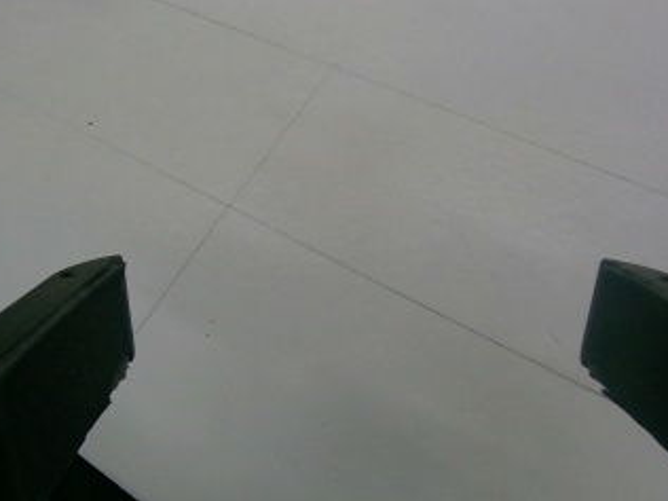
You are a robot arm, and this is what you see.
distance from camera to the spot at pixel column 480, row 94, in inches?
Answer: about 9 inches
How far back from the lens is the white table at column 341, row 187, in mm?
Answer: about 204 millimetres
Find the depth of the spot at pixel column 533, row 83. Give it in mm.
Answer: about 226 millimetres
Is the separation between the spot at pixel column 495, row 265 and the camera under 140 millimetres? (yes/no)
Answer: no
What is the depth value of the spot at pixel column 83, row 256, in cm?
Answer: about 19 centimetres
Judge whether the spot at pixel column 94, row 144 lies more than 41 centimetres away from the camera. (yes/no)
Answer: no
